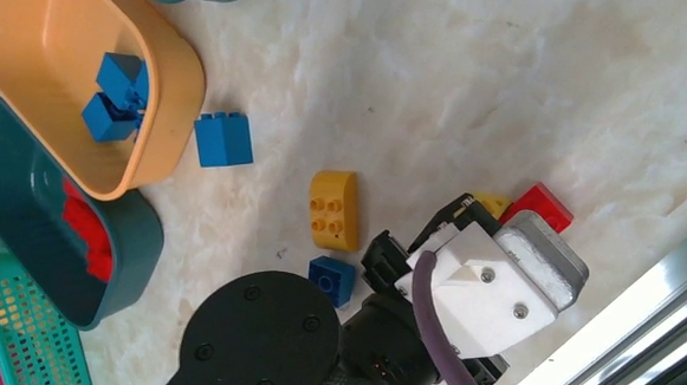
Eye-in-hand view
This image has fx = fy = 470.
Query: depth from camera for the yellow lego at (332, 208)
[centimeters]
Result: Somewhere near 35 centimeters.
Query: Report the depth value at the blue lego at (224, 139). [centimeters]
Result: It's about 37 centimeters away.
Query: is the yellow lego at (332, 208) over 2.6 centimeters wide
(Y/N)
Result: Y
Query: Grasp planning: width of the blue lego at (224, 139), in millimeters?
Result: I'd put it at 43 millimeters.
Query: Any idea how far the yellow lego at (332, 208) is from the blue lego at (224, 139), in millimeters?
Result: I'd say 107 millimeters.
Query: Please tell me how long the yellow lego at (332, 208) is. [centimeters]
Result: Looks like 6 centimeters.
